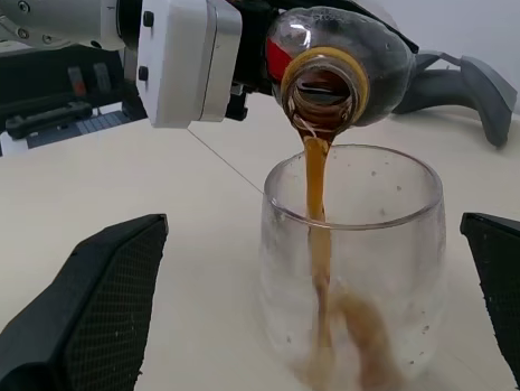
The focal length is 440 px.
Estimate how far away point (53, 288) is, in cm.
6.6
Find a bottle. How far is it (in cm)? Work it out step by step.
Location: (339, 68)
Edges: (340, 10), (340, 131)
Size in the image = 131 - 10 = 121 px
Actual size: about 4.4 cm
Distance = focal length * actual size / size in the image = 440 * 4.4 / 121 = 16.0 cm
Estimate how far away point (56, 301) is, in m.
0.063
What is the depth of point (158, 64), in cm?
16.9
